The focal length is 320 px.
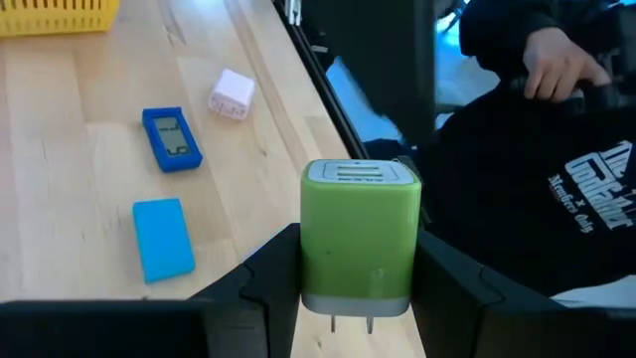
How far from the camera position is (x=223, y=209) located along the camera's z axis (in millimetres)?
301

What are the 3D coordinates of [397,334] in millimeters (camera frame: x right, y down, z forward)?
(78, 154, 324)

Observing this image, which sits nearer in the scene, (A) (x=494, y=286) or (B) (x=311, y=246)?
(A) (x=494, y=286)

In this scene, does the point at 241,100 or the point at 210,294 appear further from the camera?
the point at 241,100

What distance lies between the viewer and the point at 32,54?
286 mm

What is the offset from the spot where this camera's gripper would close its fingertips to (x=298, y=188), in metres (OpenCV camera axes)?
(-0.035, -0.012, 0.248)

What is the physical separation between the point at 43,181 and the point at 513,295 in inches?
12.00

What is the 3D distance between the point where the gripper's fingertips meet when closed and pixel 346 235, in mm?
23

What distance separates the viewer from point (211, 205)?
29.6cm

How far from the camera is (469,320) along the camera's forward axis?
0.063 m

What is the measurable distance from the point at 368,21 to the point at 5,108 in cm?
31.2

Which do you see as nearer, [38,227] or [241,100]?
[38,227]

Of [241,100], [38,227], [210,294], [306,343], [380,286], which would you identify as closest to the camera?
[210,294]

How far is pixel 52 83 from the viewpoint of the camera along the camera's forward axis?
28.1 cm

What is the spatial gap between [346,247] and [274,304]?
0.029 meters

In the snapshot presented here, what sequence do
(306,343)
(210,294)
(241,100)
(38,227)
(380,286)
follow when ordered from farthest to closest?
1. (241,100)
2. (306,343)
3. (38,227)
4. (380,286)
5. (210,294)

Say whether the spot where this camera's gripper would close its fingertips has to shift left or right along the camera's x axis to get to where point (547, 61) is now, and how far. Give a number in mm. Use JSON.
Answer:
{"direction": "right", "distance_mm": 289}

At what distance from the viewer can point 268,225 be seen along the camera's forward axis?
0.315 meters

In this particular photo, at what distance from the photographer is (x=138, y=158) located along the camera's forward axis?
285mm

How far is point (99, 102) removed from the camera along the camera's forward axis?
11.58 inches

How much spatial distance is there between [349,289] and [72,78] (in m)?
0.336

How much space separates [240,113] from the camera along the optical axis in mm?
357

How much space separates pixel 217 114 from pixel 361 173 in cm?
29.8

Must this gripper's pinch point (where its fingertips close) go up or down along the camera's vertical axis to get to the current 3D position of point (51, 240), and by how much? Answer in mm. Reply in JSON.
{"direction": "down", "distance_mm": 22}

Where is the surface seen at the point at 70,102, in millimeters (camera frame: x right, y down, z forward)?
(-221, -70, 280)

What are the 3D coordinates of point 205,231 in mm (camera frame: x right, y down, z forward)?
(-101, 43, 281)

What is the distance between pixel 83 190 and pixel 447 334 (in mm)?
280
